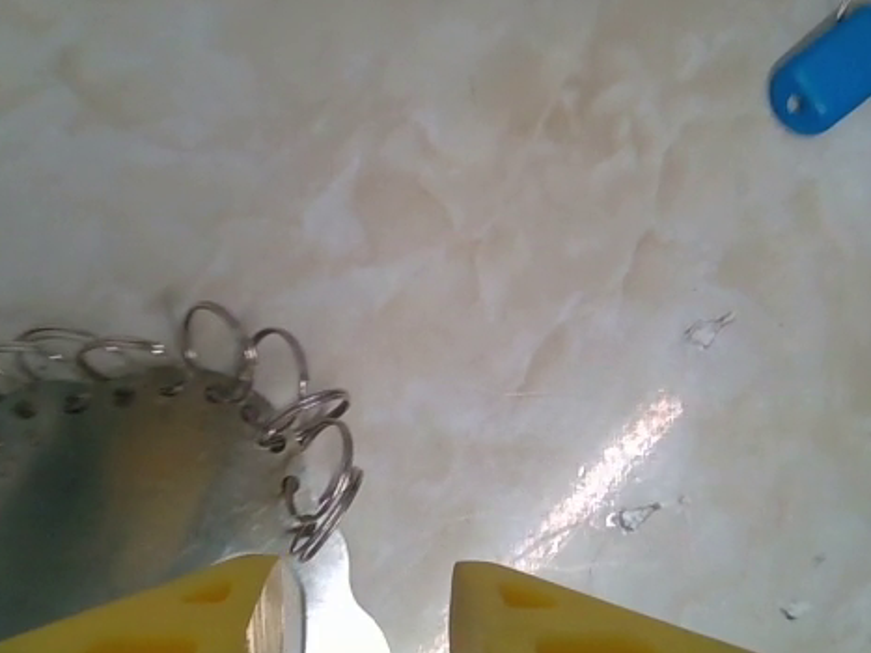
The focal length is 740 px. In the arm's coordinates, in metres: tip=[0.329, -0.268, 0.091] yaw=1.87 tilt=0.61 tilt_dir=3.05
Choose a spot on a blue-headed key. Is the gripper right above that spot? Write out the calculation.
Blue-headed key: pixel (840, 66)
Where the gripper would land: (282, 512)
Gap right in the image ≈ 0.152 m
Gap up in the image ≈ 0.119 m
Image right, in the arm's axes = (cos(yaw), sin(yaw)) = (cos(1.87), sin(1.87)) = (-0.295, 0.956)
Image up, in the arm's axes = (-sin(yaw), cos(yaw)) = (-0.956, -0.295)
Move = gap right · image right + gap up · image up = 0.152 · (-0.295, 0.956) + 0.119 · (-0.956, -0.295) = (-0.159, 0.110) m
Target = tip + move = (0.329, -0.268) + (-0.159, 0.110) = (0.170, -0.158) m
Distance to move = √((-0.159)² + 0.110²) = 0.193 m
Lined up (within 0.02 m)? 0.193 ≥ 0.02, so no
